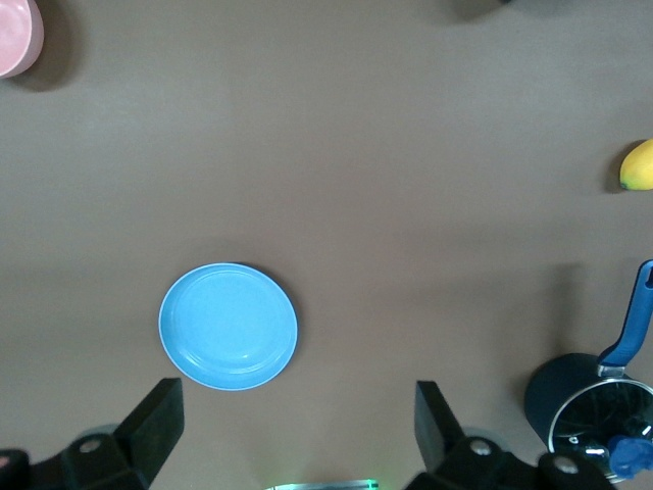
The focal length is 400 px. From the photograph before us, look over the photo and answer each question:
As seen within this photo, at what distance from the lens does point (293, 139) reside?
0.529 m

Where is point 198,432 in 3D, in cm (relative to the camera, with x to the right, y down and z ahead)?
(-21.0, 29.9, 63.1)

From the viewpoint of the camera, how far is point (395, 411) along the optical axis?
2.062 ft

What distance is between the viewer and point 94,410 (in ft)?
2.031

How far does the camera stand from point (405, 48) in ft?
1.657

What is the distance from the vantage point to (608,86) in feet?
1.705

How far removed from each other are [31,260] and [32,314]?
0.276 feet

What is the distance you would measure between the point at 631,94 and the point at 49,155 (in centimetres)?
78.5

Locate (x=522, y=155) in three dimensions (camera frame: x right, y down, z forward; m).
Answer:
(0.266, -0.125, 0.538)

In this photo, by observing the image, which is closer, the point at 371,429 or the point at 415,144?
the point at 415,144

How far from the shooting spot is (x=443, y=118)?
52.6cm

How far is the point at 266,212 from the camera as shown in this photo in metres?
0.551

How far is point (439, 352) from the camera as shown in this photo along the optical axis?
1.986 ft

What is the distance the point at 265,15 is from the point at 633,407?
71.9 centimetres

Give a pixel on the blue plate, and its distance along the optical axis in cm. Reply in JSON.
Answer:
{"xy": [227, 327], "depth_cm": 58.4}

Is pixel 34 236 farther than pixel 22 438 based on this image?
No

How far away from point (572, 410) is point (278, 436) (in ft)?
1.444

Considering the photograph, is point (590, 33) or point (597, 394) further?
point (597, 394)
